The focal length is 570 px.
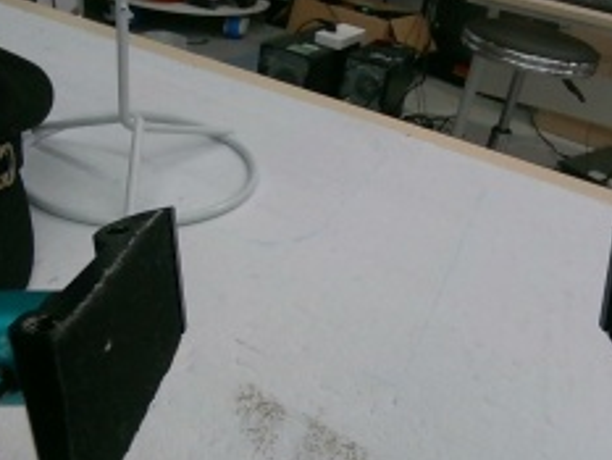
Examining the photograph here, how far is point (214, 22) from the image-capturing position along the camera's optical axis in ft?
9.44

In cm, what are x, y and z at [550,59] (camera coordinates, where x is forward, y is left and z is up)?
(119.1, -52.6, 36.7)

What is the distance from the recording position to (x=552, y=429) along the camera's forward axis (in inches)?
8.49

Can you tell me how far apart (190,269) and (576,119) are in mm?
2478

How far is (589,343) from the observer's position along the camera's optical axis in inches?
10.33

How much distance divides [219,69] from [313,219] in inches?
9.85

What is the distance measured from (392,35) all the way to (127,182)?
2.42m

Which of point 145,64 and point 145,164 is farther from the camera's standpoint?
point 145,64

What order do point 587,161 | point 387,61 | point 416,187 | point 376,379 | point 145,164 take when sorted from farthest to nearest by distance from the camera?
point 587,161 → point 387,61 → point 416,187 → point 145,164 → point 376,379

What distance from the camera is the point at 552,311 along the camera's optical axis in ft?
0.92

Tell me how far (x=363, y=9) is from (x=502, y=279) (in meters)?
2.55

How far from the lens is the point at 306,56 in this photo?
1575mm

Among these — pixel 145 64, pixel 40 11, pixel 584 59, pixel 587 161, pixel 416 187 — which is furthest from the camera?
pixel 587 161

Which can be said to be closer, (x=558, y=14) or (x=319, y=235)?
(x=319, y=235)

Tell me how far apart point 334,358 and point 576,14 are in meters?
1.30

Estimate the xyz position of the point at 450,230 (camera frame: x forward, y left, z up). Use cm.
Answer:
(33.2, -8.5, 0.0)

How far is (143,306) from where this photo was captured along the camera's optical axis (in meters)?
0.09

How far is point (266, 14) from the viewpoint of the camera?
3.04 metres

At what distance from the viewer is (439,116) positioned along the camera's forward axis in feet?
7.70

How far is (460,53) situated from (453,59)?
0.04 m

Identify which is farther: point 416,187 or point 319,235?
point 416,187

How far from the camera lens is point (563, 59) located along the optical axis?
1199 millimetres

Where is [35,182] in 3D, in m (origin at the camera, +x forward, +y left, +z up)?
(0.308, 0.143, 0.025)
